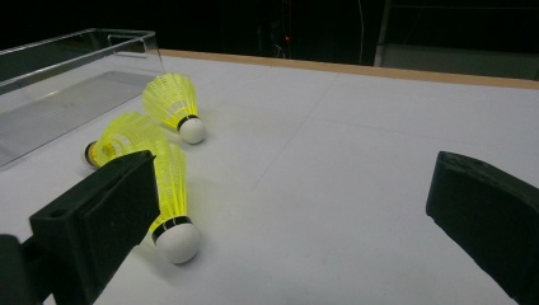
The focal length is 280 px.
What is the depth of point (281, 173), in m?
0.25
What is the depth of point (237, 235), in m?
0.20
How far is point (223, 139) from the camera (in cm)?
29.9
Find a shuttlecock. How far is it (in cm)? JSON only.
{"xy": [173, 229], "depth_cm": 16.9}
